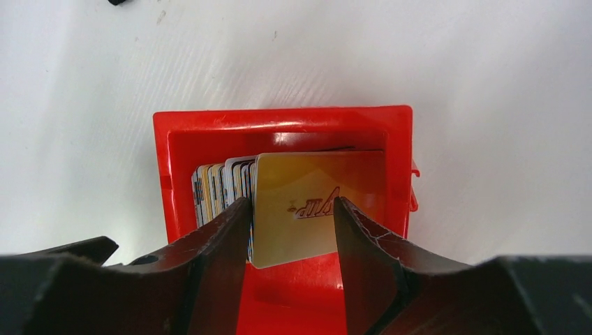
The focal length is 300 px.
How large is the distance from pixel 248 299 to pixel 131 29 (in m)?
0.226

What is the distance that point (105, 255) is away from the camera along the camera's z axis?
214 mm

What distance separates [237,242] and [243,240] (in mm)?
12

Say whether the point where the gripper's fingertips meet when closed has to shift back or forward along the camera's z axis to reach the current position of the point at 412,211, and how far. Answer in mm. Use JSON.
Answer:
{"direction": "forward", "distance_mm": 42}

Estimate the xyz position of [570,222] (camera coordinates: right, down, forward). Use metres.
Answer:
(0.160, 0.031, 0.173)

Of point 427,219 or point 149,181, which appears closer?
point 427,219

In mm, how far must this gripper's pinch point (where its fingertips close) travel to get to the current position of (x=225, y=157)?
54

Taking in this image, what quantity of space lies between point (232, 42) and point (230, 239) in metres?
0.155

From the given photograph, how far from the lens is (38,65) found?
0.849 feet

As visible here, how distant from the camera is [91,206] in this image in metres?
0.275

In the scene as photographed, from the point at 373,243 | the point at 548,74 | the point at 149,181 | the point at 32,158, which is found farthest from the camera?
the point at 32,158

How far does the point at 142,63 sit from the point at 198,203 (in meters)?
0.136

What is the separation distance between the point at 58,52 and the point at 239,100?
168mm

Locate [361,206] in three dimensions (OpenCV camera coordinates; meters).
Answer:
(0.035, 0.020, 0.154)

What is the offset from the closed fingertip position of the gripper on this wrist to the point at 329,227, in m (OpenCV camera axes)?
(0.019, 0.013, 0.002)

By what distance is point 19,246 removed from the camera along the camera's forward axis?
0.314m

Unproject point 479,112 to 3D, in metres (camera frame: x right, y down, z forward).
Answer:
(0.108, -0.033, 0.175)

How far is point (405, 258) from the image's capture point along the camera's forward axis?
7.4 cm

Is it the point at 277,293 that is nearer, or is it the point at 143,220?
the point at 277,293

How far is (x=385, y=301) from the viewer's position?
2.47 inches

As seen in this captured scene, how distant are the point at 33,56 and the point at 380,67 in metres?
0.289

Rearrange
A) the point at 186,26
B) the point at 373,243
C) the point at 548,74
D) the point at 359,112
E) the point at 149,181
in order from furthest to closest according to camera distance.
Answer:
the point at 149,181 > the point at 186,26 > the point at 548,74 > the point at 359,112 > the point at 373,243

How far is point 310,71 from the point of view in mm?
197

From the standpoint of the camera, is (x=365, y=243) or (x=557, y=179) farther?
(x=557, y=179)

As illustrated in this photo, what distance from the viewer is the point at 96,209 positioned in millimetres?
274

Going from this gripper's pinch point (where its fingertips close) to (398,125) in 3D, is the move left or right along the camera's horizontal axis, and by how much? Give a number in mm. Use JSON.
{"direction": "right", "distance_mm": 44}

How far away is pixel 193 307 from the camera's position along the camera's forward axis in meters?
0.064
